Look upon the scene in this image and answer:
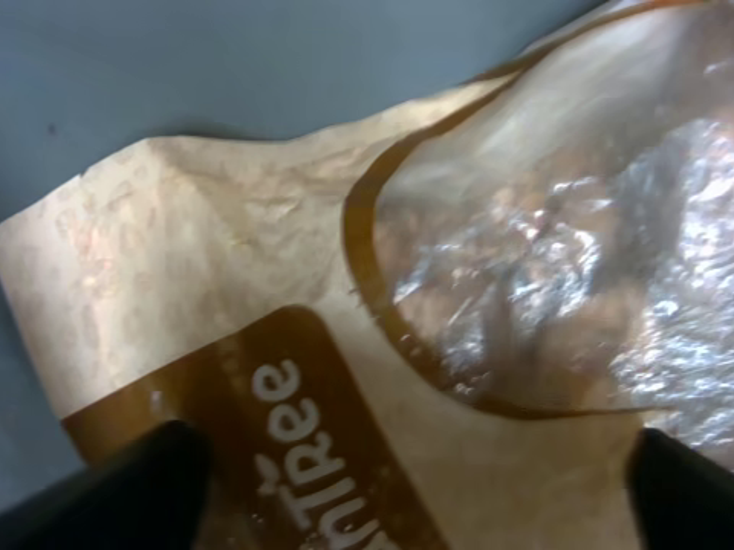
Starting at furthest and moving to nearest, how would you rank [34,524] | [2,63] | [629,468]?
1. [2,63]
2. [629,468]
3. [34,524]

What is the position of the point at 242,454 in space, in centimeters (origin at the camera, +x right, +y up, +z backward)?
(-2.3, -3.3, -9.4)

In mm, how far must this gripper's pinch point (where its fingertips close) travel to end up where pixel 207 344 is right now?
43

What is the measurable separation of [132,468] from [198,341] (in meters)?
0.025

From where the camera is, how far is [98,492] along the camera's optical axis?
0.071 metres

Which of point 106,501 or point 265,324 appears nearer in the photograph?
point 106,501

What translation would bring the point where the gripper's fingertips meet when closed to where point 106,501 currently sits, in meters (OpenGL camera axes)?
(-0.044, 0.002, 0.022)

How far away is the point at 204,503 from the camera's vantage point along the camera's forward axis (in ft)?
0.317

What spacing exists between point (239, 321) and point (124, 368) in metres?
0.024

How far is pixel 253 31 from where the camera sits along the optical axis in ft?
0.376

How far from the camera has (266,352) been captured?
95 millimetres

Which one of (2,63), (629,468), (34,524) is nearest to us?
(34,524)

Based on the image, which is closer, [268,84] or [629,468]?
[629,468]

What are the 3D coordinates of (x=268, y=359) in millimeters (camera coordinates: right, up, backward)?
(-18, -16, -95)

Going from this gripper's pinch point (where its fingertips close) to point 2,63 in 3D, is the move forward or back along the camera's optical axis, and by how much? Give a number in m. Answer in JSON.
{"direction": "forward", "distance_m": 0.019}

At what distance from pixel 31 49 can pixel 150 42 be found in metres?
0.025

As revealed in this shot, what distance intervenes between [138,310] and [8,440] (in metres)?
0.053

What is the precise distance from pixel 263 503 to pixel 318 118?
8.3 cm

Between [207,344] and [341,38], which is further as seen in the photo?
[341,38]

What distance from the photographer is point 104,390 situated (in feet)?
0.328

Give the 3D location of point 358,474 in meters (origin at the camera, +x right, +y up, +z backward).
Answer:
(-0.001, -0.038, -0.095)

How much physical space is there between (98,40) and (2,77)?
2.2 centimetres

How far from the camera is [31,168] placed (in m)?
0.117

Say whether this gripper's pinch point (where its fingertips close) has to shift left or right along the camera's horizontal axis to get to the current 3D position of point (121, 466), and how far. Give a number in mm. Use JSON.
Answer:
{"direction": "left", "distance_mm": 45}

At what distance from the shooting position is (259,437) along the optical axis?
9.3 centimetres

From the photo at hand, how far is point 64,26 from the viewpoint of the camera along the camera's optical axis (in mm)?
113

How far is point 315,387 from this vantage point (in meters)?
0.095
